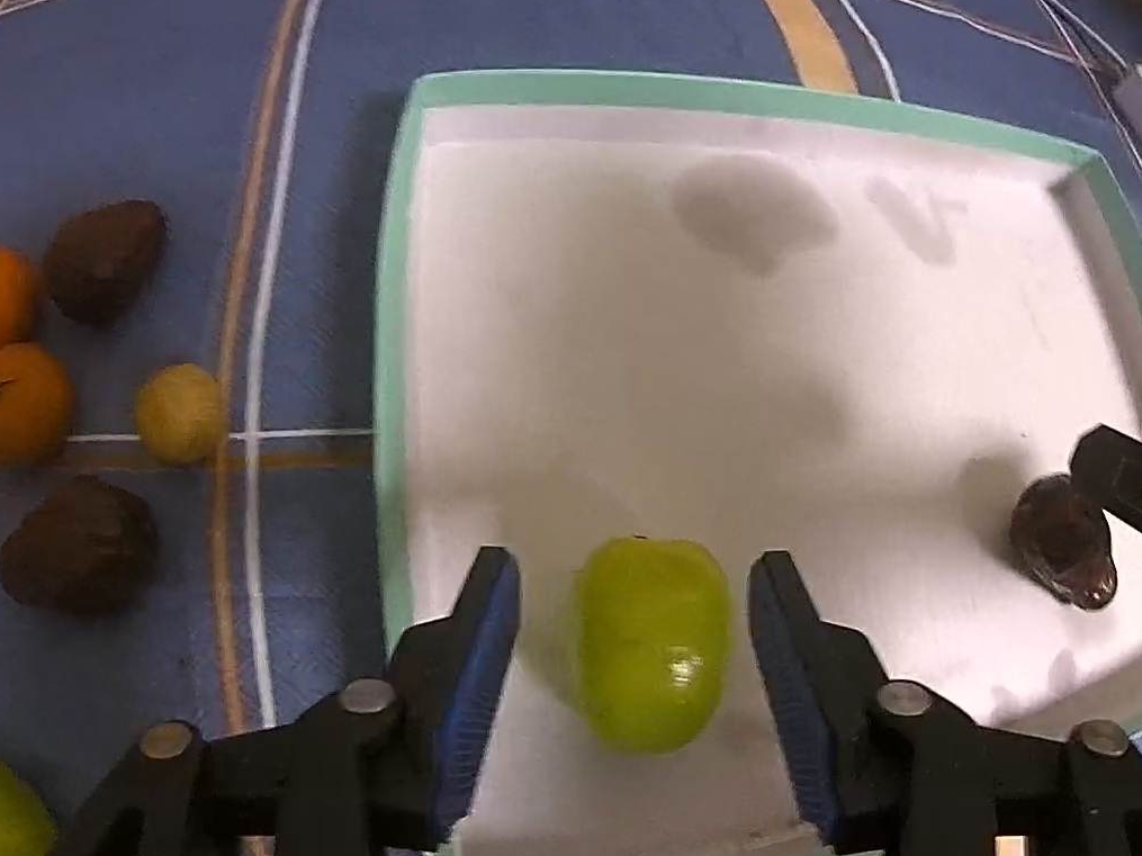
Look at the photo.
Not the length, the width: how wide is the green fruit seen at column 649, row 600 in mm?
32 mm
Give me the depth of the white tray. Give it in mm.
215 mm
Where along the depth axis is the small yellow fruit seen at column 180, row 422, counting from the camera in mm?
155 mm
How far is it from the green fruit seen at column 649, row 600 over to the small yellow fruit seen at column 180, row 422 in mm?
128 mm
